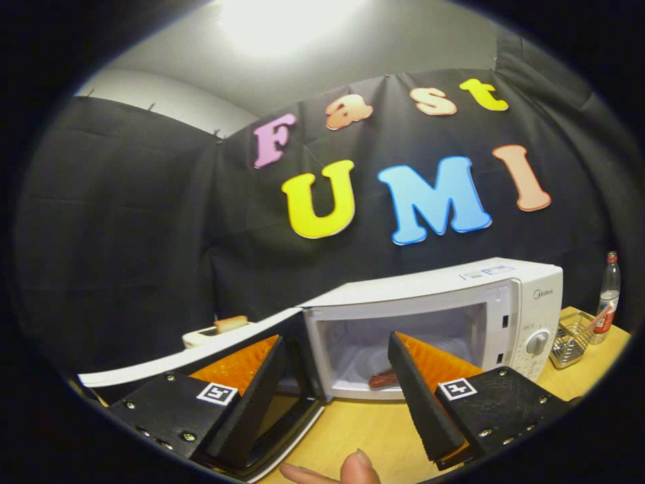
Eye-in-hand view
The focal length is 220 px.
How much farther point x=258, y=304 is than point x=388, y=194 from the camera: 143 millimeters.
How much farther point x=269, y=179 is than point x=476, y=177 from the camera: 374 millimeters.
How much farther point x=167, y=146 is than point x=291, y=335 from the camera: 615 millimeters.
